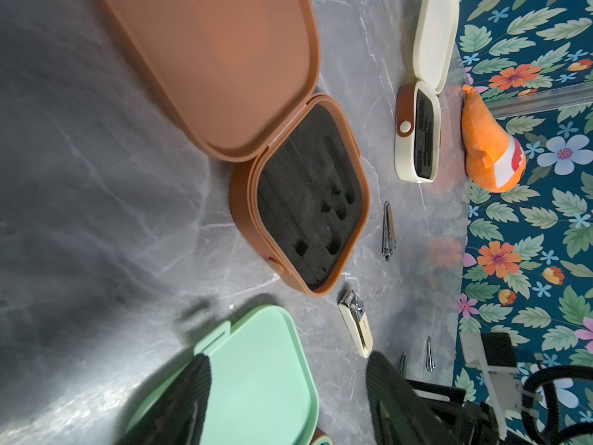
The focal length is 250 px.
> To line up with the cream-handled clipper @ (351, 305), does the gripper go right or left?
right
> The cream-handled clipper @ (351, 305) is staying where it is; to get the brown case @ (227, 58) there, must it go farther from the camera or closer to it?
farther
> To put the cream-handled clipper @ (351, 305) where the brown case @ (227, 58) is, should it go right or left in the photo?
left
